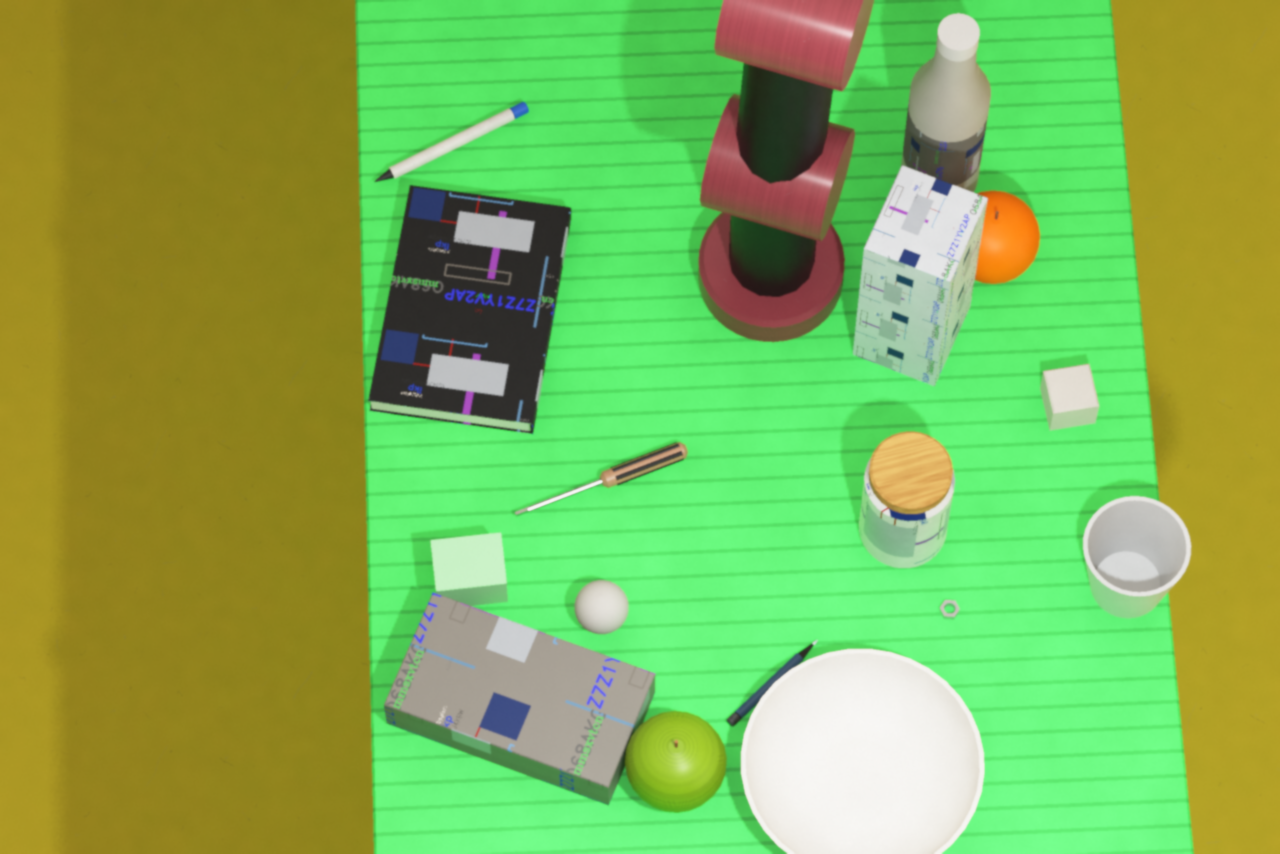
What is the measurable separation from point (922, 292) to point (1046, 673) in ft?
0.972

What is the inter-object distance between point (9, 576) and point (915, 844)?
1.166 meters

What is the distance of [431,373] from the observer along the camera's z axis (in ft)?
11.071

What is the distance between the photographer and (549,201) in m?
3.453

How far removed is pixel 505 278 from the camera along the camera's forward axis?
3.405m

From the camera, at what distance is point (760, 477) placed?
3.362 m

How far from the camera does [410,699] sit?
3.248 meters

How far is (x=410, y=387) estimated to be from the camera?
11.056 ft

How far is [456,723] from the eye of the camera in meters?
3.241

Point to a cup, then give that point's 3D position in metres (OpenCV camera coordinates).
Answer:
[1134, 555], at (0.365, 0.095, 3.333)

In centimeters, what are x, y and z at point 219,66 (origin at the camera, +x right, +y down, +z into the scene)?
(-40.1, -34.4, 430.0)

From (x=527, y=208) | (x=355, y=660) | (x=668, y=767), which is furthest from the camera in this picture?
(x=355, y=660)

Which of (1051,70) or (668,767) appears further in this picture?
(1051,70)

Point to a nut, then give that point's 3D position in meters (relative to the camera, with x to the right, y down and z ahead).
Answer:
[951, 604], at (0.229, 0.131, 3.318)

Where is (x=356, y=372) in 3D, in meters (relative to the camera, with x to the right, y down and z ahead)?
(-0.262, -0.050, 4.174)

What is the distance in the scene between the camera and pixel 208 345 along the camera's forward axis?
13.729 ft

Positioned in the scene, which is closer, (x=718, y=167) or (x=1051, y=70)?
(x=718, y=167)

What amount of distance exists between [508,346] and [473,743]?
31.9cm

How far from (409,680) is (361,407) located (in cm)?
93.2
